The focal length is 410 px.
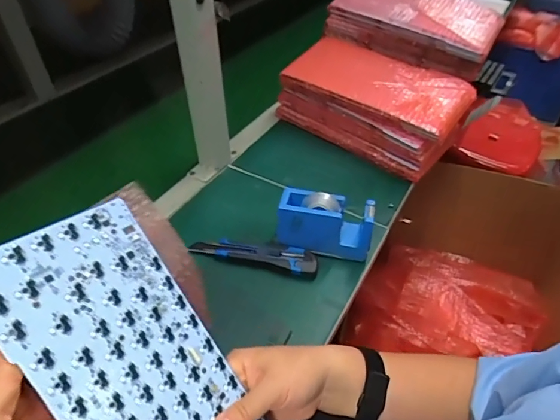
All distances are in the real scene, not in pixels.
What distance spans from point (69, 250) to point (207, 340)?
0.129 metres

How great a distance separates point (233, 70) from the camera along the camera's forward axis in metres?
1.757

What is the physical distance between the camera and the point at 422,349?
1.036 meters

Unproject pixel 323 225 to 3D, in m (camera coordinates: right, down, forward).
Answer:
(0.060, 0.021, 0.553)

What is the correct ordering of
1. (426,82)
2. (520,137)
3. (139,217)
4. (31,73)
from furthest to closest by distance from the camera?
(520,137), (31,73), (426,82), (139,217)

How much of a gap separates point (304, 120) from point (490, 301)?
2.376ft

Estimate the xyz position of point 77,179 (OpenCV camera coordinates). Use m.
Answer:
(-0.440, -0.067, 0.944)

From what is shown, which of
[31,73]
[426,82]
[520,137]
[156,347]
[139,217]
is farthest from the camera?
[520,137]

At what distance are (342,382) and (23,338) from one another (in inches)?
9.99

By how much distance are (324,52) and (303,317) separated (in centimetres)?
50.5

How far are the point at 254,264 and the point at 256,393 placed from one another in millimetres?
243

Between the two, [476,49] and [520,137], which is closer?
[476,49]

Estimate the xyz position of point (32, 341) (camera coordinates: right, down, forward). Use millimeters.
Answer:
(-155, 83, 274)

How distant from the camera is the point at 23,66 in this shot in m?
0.853

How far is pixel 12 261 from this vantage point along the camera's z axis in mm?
283

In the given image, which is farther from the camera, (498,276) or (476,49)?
(498,276)

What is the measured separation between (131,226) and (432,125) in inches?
19.91

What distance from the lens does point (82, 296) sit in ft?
0.997

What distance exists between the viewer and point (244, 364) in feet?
1.209

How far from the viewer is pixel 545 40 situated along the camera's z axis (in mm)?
2278

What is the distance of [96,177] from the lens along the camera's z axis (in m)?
0.965

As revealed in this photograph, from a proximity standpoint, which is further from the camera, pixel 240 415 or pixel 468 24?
pixel 468 24

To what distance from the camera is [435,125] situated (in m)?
0.658
